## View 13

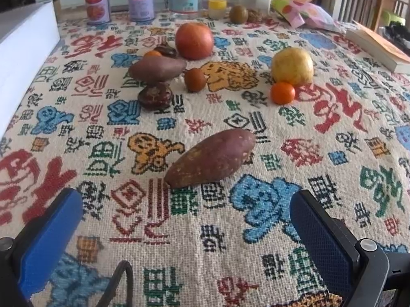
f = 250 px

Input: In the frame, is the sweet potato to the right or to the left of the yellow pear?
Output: left
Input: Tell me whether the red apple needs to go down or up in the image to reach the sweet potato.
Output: down
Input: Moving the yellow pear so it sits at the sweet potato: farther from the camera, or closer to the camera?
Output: closer
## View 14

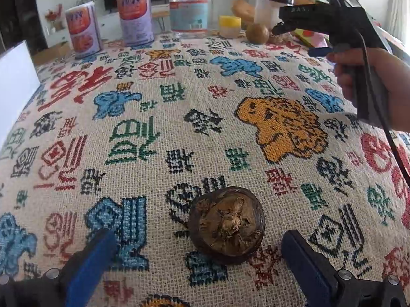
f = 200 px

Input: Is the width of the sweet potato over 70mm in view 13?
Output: no
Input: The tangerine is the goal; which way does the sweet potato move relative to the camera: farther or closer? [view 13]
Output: farther
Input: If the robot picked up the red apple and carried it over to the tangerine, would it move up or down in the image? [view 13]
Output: down
